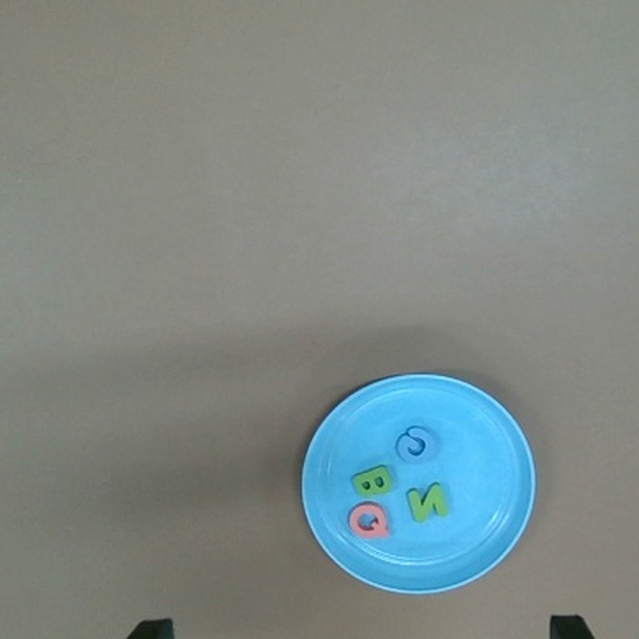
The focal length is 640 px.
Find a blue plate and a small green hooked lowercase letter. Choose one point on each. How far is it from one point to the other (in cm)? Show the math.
Blue plate: pixel (418, 472), depth ≈ 55.7 cm
Small green hooked lowercase letter: pixel (431, 501), depth ≈ 55.6 cm
Offset across the image ≈ 2.8 cm
Depth offset = 55.7 − 55.6 = 0.1 cm
Straight-line distance = √(offset across the image² + depth offset²) = √(2.8² + 0.1²) = 2.8 cm
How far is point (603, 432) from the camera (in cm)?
55.8
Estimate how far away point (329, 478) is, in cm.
55.1
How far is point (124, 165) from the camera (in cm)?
50.0
